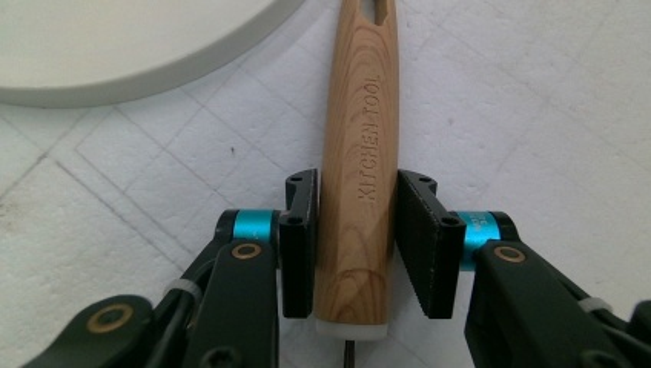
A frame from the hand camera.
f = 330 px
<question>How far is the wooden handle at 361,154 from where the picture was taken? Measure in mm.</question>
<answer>approx. 96 mm</answer>
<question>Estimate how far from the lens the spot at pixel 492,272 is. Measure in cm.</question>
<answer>approx. 6.3 cm</answer>
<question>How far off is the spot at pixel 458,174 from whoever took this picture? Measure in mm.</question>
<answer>approx. 115 mm</answer>
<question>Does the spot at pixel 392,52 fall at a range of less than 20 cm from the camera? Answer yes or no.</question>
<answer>yes</answer>
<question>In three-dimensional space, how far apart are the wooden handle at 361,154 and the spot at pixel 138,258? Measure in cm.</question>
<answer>approx. 7.9 cm</answer>
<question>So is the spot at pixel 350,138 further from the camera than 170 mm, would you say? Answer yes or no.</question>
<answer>no</answer>
